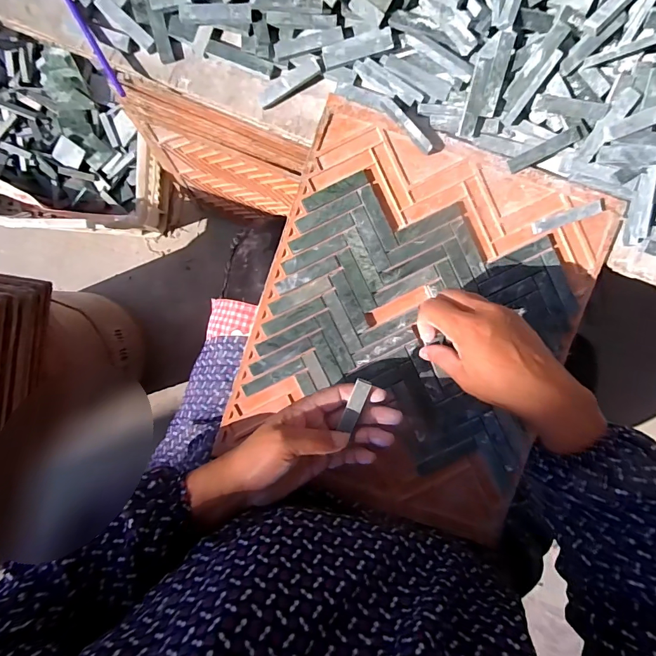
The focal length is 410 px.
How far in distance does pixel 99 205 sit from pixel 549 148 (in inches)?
30.04

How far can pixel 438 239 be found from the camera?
386 mm

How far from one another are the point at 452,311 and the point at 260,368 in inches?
7.45

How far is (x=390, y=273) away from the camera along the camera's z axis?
0.391 metres

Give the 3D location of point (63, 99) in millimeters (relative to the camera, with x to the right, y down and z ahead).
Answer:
(-470, -407, 726)

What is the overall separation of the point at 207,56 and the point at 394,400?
36.7 cm

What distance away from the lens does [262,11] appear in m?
0.360

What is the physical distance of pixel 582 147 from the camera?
1.205 feet

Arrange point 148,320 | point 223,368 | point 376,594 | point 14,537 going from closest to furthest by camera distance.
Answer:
point 376,594
point 223,368
point 14,537
point 148,320

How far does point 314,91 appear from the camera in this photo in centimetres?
38.9

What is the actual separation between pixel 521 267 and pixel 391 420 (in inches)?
7.55

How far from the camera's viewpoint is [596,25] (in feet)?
1.088

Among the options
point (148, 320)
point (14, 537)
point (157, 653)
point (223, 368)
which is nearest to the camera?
point (157, 653)

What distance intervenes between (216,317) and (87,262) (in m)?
0.576

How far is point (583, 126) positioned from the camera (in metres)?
0.366

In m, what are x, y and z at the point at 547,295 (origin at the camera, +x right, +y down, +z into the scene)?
(0.207, -0.031, 0.385)

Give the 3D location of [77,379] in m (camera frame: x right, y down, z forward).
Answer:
(-0.381, 0.078, 0.619)

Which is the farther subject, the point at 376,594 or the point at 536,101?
the point at 536,101

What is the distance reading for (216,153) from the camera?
57.0 cm

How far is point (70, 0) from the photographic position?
0.359 m

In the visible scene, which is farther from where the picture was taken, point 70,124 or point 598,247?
point 70,124

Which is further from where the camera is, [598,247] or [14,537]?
[14,537]

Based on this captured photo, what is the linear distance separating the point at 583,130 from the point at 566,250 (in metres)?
0.106
